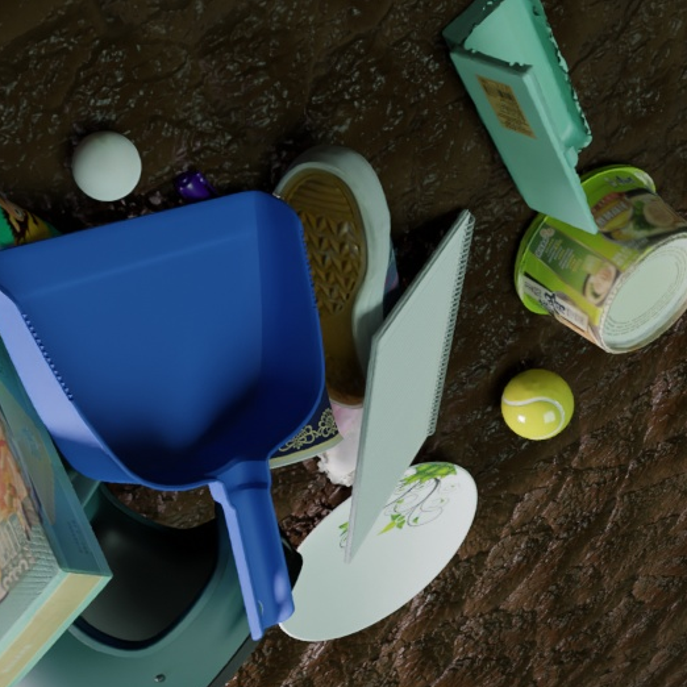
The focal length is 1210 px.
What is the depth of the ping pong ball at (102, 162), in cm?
70.5
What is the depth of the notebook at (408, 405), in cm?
95.6
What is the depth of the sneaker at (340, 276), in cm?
86.0
